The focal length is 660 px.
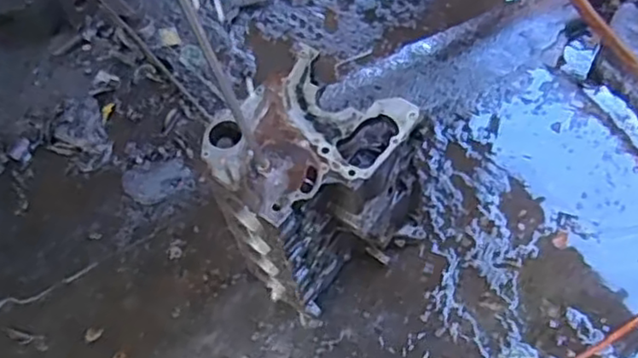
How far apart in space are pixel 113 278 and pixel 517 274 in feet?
2.95

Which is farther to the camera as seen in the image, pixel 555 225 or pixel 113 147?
pixel 113 147

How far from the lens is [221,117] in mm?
1752

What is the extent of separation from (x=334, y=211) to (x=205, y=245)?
17.68 inches

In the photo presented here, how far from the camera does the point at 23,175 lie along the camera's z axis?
166.9 cm

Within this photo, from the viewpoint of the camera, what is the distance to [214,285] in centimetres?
147.2

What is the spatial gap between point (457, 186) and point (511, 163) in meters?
0.15

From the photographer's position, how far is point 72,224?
1.58 m

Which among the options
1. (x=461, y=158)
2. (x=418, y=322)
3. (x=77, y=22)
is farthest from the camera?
(x=77, y=22)

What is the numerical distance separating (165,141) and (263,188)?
69.2 cm

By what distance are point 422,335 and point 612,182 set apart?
57.9 centimetres

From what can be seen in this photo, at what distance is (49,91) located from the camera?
182.8cm

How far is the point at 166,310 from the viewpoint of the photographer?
1.46 metres

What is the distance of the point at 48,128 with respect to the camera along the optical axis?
5.681 ft

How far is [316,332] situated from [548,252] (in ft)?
1.75

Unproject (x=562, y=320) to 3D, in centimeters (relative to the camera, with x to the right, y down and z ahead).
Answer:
(50.0, 29.0, 135.7)

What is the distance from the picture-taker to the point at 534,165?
156.9 cm

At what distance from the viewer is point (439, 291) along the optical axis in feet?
4.68

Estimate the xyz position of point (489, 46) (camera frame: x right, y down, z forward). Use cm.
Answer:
(45.5, -35.5, 176.9)

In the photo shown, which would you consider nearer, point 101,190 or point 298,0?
point 101,190

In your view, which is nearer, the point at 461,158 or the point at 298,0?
the point at 461,158

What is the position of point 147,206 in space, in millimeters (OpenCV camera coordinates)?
(-413, 67, 1590)

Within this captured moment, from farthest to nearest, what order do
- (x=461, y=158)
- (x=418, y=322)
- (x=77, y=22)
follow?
1. (x=77, y=22)
2. (x=461, y=158)
3. (x=418, y=322)
